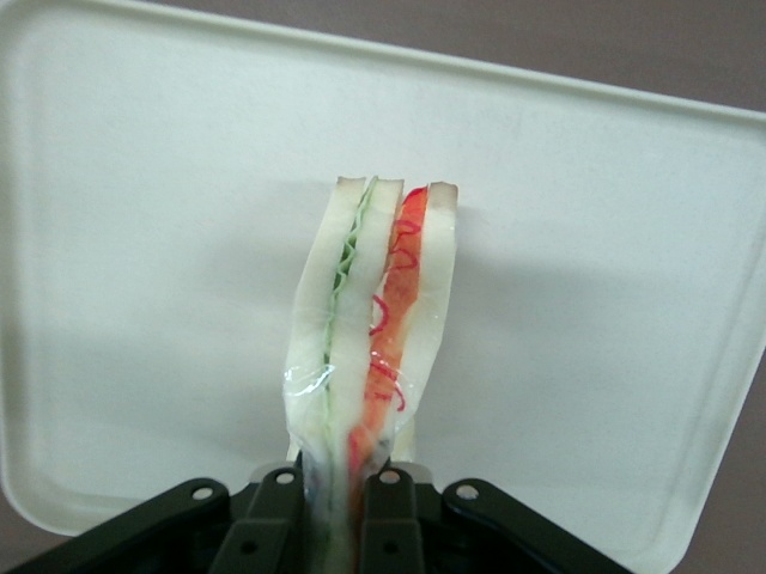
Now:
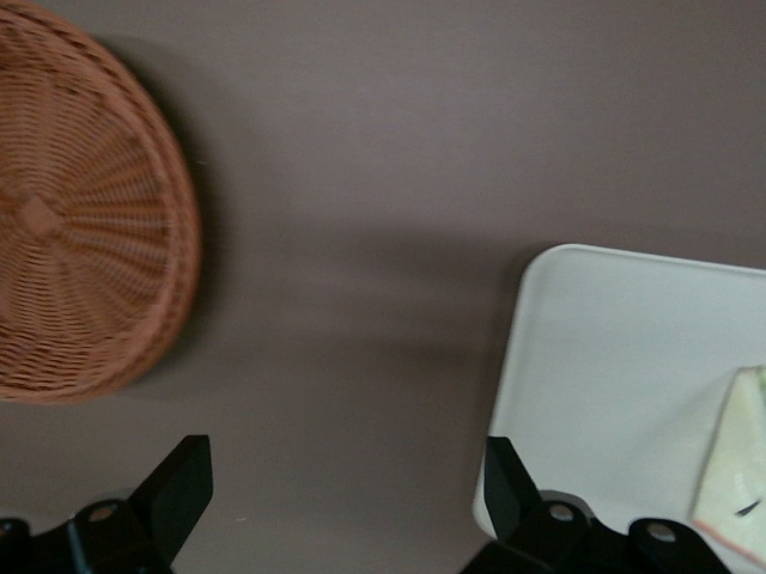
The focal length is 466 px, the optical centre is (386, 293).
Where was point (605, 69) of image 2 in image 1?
out of view
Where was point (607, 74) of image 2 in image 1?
out of view
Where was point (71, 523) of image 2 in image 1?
on the gripper
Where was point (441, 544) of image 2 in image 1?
out of view
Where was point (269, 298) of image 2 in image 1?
out of view
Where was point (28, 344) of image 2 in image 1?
out of view
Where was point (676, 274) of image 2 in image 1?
[257, 71]
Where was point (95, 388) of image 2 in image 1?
out of view
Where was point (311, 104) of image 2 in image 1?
out of view
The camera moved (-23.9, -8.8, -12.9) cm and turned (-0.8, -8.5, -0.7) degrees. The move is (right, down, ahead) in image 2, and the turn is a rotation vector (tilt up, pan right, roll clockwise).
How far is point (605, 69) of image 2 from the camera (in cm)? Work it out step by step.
Match in image 1: out of view, so can't triangulate
Estimated depth ~ 31.1 cm
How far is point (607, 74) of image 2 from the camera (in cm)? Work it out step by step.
Match in image 1: out of view, so can't triangulate
Estimated depth ~ 31.2 cm
